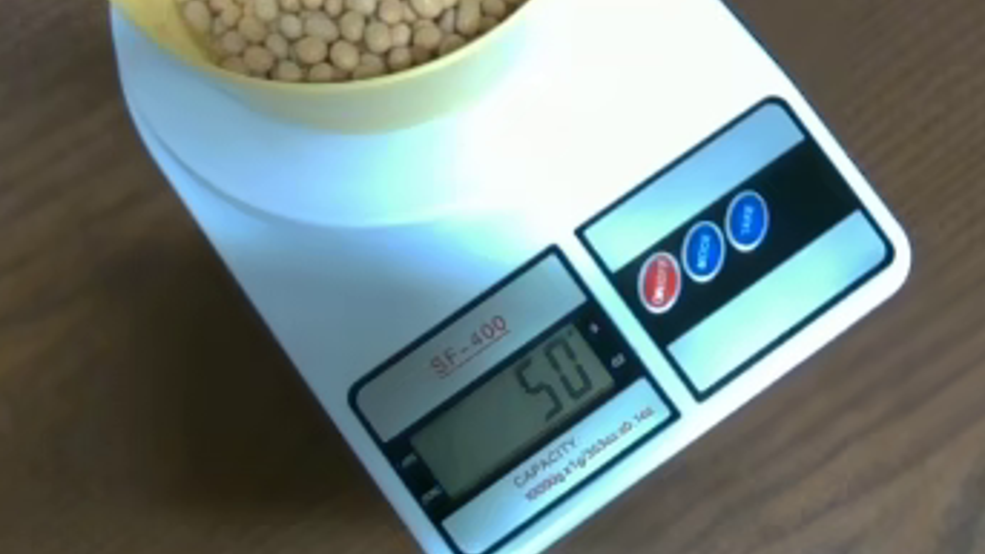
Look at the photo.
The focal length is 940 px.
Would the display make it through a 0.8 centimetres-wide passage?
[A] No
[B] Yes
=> [A]
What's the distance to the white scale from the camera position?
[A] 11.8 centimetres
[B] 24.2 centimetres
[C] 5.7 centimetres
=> [B]
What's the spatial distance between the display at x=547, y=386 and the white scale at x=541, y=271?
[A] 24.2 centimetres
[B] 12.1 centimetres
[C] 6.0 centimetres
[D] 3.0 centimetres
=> [D]
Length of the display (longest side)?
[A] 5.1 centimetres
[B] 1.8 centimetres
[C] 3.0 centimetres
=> [A]
